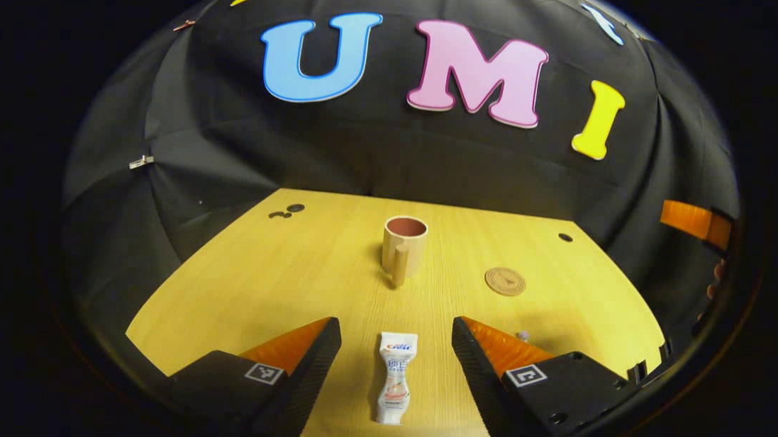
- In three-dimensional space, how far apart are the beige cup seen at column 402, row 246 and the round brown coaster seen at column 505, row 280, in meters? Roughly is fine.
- approx. 0.24 meters
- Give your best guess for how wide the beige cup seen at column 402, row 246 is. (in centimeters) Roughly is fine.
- approx. 7 centimeters
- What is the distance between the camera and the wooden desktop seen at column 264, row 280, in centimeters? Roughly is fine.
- approx. 35 centimeters
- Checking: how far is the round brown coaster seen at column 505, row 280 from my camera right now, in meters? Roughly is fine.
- approx. 0.41 meters
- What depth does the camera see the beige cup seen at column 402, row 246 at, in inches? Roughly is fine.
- approx. 14 inches
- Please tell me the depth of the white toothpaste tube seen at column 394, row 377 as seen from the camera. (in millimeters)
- approx. 202 millimeters
